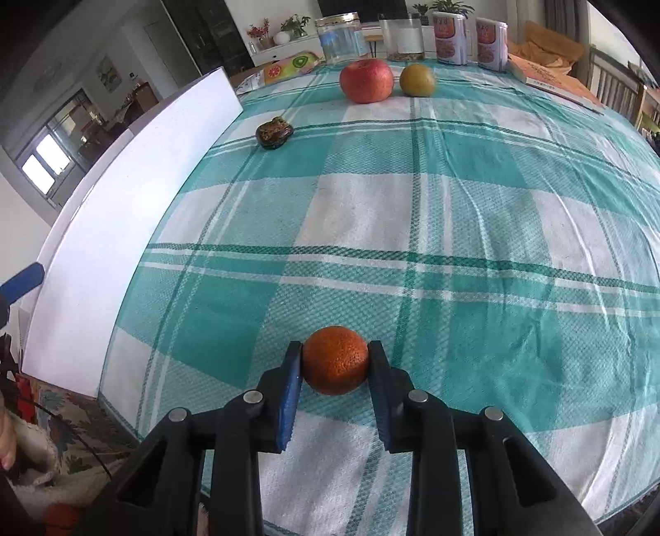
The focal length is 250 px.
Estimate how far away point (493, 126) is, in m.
0.19
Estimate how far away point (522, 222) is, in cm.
13.7
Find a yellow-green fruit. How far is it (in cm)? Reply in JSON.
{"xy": [416, 81], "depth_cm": 22.6}
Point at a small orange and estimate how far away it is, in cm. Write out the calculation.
Position in the image: (335, 354)
Opposite edges: (335, 325), (335, 394)
Apparent size = 394 - 325 = 69 px
Physical size ≈ 3.0 cm
Depth = focal length * physical size / apparent size = 250 * 3.0 / 69 = 10.9 cm
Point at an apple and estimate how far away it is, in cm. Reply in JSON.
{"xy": [365, 81], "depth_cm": 22.3}
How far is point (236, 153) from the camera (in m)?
0.27
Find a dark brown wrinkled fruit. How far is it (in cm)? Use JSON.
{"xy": [273, 132], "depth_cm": 23.2}
